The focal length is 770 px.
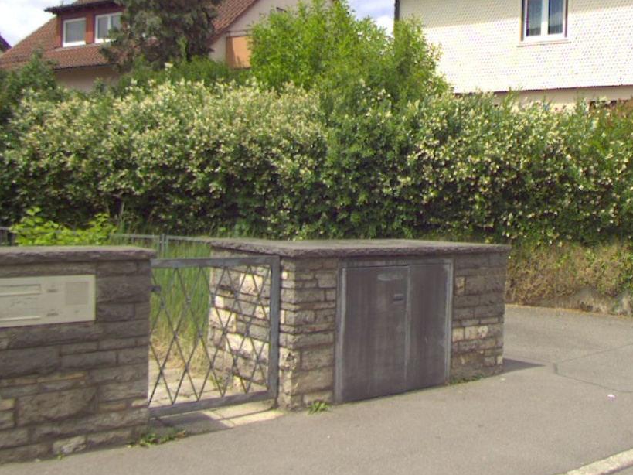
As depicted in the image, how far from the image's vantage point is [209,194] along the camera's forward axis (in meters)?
12.6

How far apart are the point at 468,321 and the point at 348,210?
4881 millimetres

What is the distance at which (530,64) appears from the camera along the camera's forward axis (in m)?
18.0

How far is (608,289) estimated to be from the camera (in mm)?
10059

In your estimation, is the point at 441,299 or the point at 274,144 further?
the point at 274,144

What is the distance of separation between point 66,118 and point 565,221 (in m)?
8.32

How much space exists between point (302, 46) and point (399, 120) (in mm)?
4904

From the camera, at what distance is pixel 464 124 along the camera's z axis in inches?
424

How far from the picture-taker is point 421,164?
11.0 metres

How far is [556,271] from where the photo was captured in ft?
33.8

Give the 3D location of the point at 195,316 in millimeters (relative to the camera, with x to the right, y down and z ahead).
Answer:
(-1105, 692, 7119)

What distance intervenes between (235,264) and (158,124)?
23.2ft

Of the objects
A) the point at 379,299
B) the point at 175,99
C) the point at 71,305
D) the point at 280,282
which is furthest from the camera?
the point at 175,99

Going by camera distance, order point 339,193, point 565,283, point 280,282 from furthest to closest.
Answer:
point 339,193 > point 565,283 > point 280,282

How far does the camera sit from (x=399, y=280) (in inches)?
240

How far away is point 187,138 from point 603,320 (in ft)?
22.2

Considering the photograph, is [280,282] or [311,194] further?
[311,194]

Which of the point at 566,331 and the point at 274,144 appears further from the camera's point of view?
the point at 274,144

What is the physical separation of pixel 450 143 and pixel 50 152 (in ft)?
21.9

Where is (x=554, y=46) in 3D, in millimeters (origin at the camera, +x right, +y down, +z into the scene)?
(5586, -4300, 17621)

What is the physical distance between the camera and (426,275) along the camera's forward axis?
20.6 feet

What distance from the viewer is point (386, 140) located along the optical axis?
11.0 meters

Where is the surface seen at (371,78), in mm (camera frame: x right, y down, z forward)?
(840, -2334, 11585)
